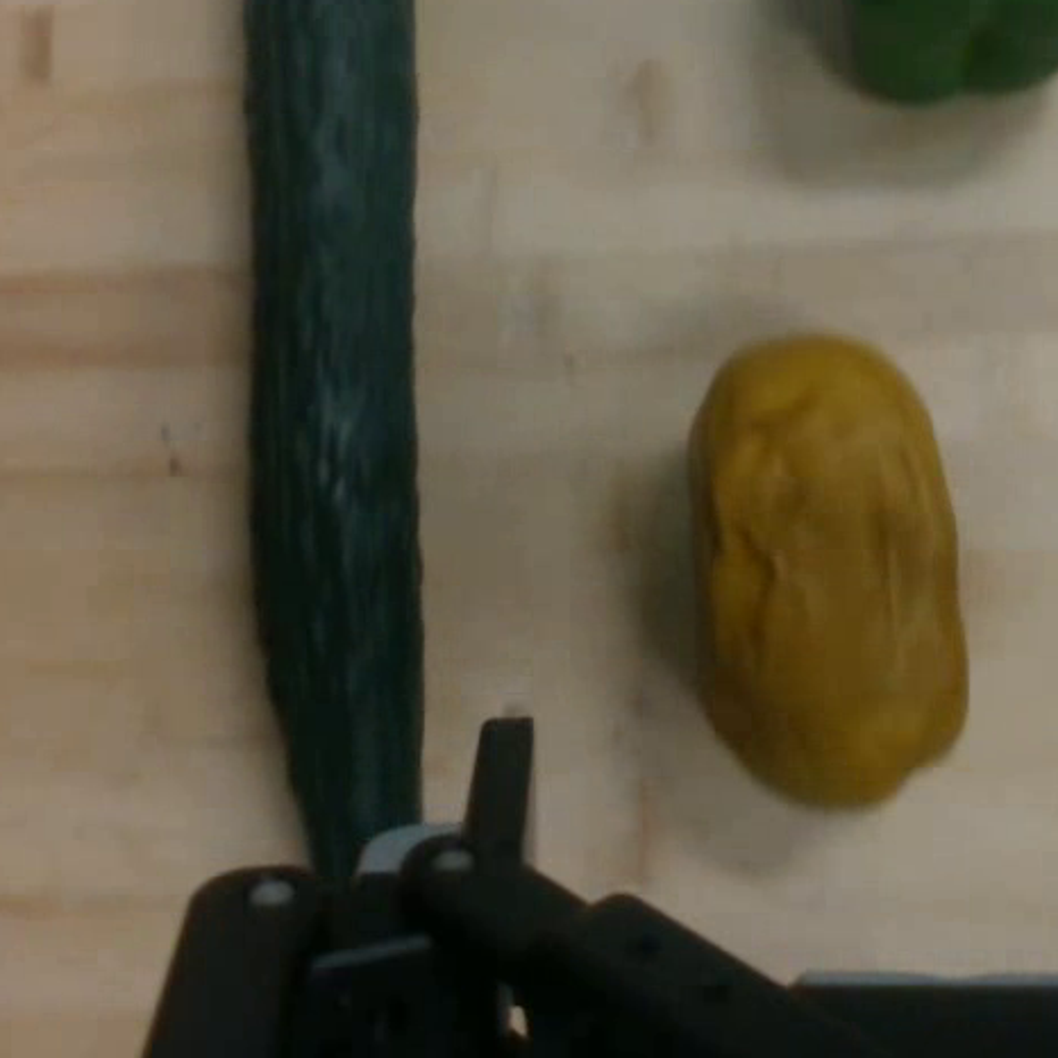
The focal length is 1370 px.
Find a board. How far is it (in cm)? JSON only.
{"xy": [64, 539], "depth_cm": 31.8}
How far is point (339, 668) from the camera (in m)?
0.27
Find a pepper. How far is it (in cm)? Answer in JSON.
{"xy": [972, 17], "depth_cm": 28.0}
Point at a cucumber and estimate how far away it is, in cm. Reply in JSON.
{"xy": [334, 398], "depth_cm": 28.1}
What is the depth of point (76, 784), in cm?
30.9
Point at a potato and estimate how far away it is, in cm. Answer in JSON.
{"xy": [827, 571], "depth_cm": 25.5}
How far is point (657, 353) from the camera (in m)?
0.32
